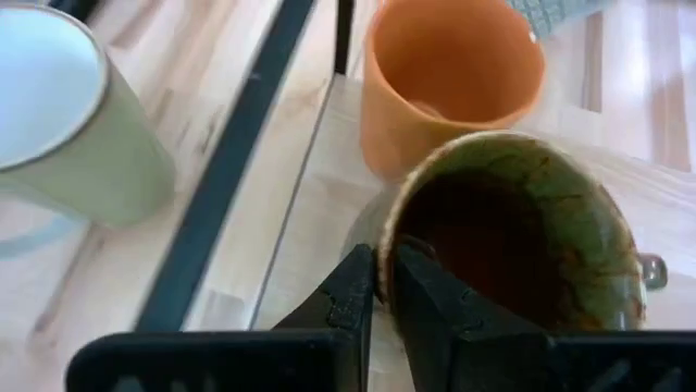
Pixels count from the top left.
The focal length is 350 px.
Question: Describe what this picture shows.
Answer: A black gripper holds the rim of a green mug with brown streaks, with an orange cup and a pale green mug nearby on a light wooden surface.

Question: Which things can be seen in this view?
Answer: Mugs, an orange cup, a black gripper and a wooden surface

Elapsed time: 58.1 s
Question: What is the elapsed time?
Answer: 58.1 s

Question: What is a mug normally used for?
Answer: Drinking hot drinks

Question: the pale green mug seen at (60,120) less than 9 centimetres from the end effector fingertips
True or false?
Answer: False.

